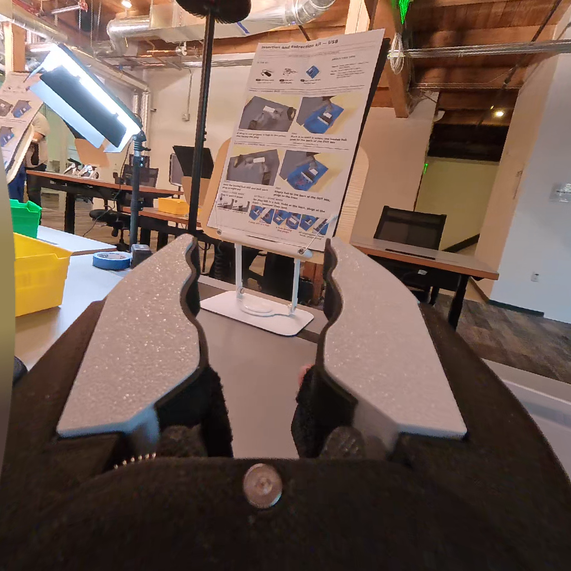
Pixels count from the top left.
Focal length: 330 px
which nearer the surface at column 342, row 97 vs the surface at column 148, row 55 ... surface at column 342, row 97
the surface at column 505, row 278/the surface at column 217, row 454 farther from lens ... surface at column 505, row 278
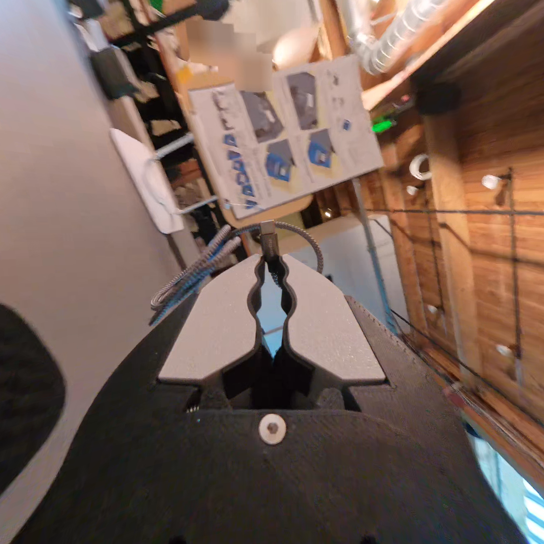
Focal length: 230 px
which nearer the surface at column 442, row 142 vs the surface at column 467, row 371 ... surface at column 442, row 142
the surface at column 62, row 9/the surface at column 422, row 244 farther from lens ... surface at column 422, row 244
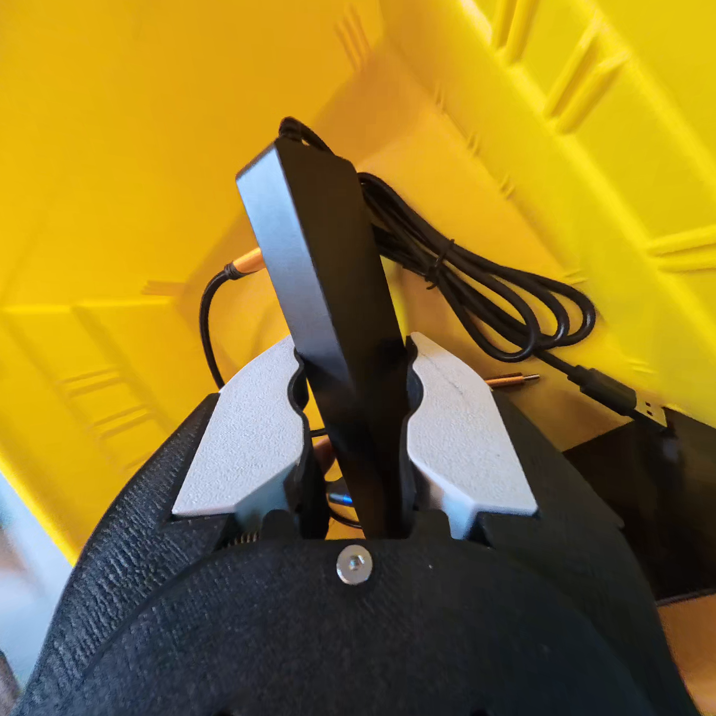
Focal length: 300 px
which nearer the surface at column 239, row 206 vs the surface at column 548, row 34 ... surface at column 548, row 34
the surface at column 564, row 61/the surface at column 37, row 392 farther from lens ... surface at column 37, row 392
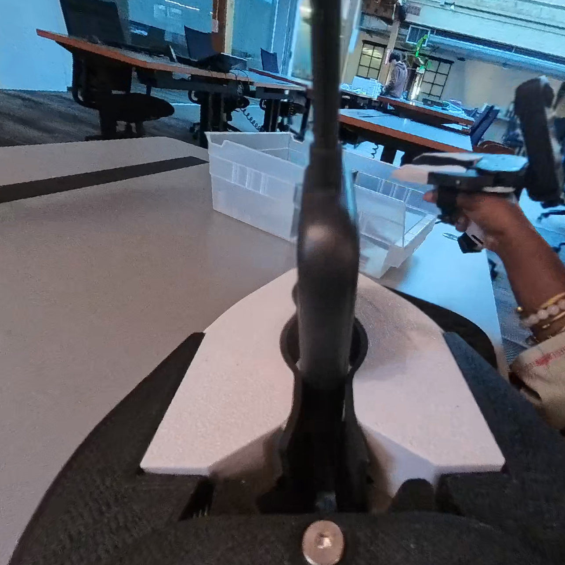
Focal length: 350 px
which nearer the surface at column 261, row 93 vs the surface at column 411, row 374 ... surface at column 411, row 374
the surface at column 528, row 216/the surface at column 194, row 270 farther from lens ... surface at column 528, row 216
